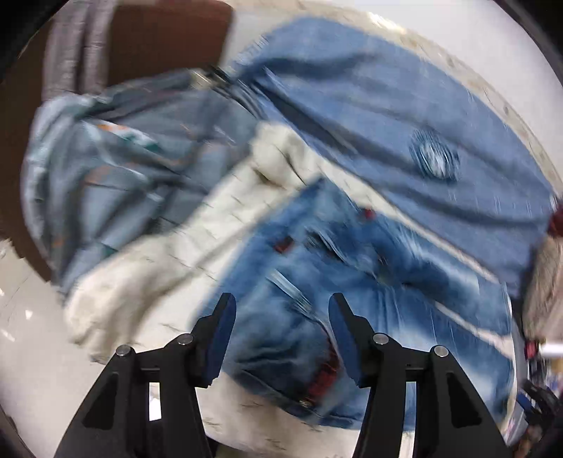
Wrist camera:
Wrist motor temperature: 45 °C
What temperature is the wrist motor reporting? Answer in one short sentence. The wrist motor is reporting 45 °C.
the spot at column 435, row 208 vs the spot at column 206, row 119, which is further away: The spot at column 435, row 208.
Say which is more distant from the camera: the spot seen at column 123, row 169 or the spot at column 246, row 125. The spot at column 246, row 125.
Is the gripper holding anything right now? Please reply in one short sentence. No, the gripper's black fingers are open and don't appear to be holding anything.
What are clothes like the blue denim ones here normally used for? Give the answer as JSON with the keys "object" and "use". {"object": "denim clothing", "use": "wearing on the body"}
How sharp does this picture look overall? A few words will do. Somewhat soft and slightly blurry
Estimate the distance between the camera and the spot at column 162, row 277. 20.9 centimeters.
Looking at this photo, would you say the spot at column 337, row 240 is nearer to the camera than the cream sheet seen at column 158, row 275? No.
